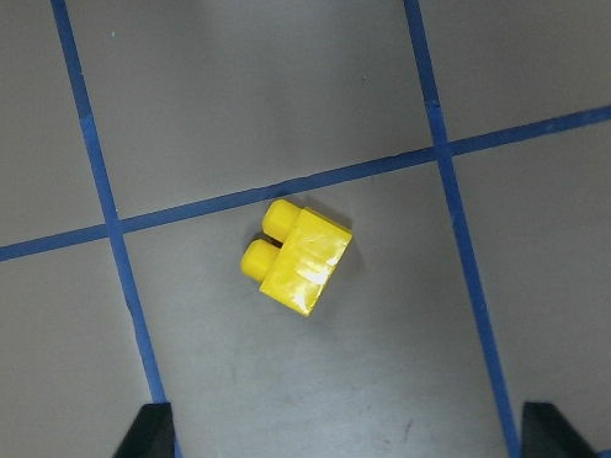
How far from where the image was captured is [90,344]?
1.384 ft

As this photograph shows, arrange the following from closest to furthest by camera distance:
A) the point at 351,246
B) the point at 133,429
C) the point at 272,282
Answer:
the point at 133,429 < the point at 272,282 < the point at 351,246

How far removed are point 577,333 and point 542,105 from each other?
16.0 cm

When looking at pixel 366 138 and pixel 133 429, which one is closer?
pixel 133 429

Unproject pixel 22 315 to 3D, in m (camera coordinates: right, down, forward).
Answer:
(-0.208, 0.064, 0.423)

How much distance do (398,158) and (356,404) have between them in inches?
7.03

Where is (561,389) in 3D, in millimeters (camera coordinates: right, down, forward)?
(180, 113, 406)

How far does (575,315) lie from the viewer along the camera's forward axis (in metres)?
0.400

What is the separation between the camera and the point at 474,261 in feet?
1.314

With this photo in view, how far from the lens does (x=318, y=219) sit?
373 mm

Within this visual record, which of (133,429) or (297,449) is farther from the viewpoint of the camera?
(297,449)

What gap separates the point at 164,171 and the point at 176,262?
6.6 cm

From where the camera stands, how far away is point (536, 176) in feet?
1.288

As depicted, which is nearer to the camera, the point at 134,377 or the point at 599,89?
the point at 599,89

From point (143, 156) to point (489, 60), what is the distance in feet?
0.822

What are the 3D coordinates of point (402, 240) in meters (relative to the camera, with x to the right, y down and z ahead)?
(0.068, 0.008, 0.402)

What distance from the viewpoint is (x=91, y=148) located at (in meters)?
0.408

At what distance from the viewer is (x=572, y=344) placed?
0.402m

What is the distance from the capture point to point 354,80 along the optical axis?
0.393 metres

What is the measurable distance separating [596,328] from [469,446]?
12.2cm

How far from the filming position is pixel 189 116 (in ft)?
1.318

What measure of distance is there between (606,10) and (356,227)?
223mm

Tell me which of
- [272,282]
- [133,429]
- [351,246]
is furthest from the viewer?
[351,246]
